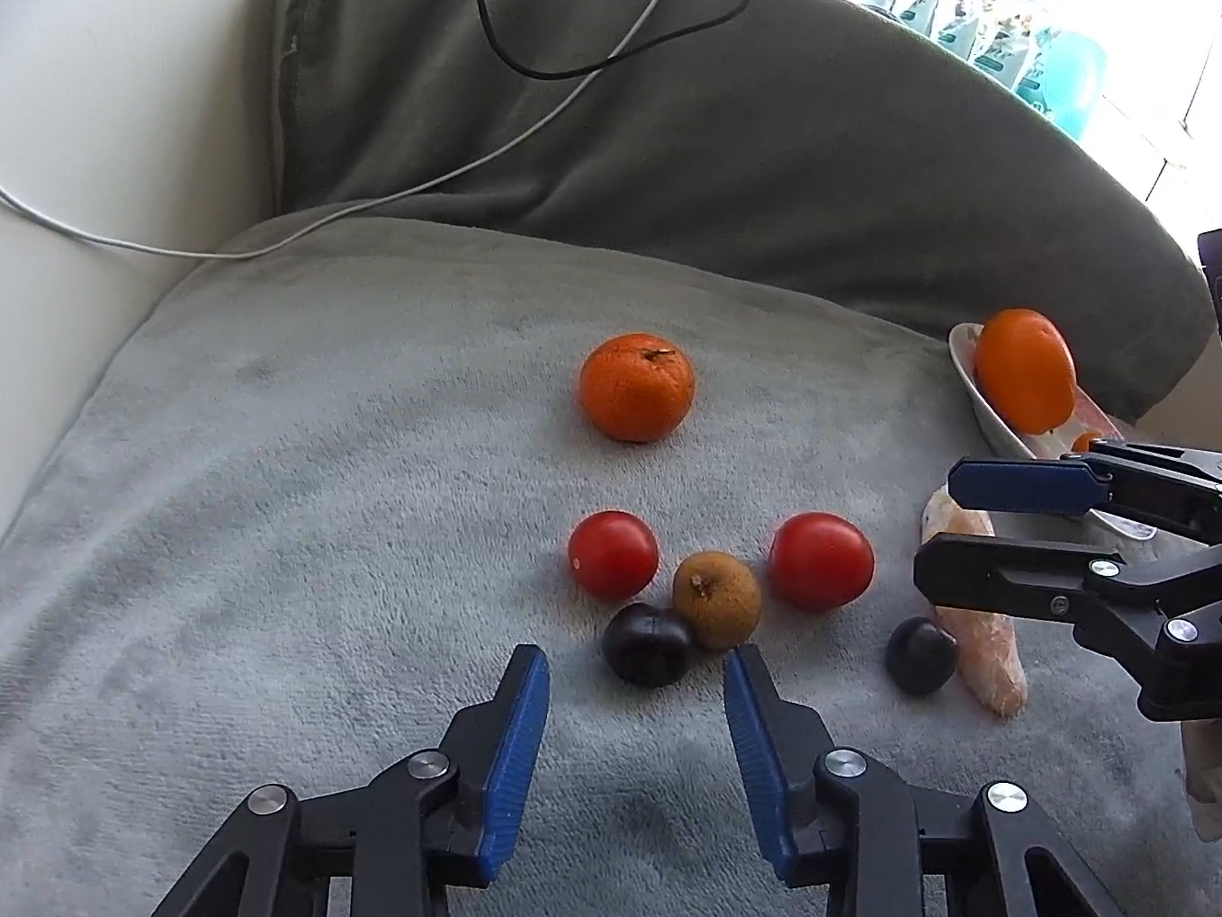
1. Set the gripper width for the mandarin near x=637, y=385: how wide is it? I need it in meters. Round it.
0.04 m, roughly.
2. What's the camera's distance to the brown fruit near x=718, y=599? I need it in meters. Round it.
Depth: 0.15 m.
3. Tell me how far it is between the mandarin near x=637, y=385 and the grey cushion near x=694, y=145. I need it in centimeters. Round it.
roughly 20 cm
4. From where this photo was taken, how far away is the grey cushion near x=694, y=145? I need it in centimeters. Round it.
I'd estimate 27 cm.
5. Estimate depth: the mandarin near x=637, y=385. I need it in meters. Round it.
It's roughly 0.18 m from the lens.
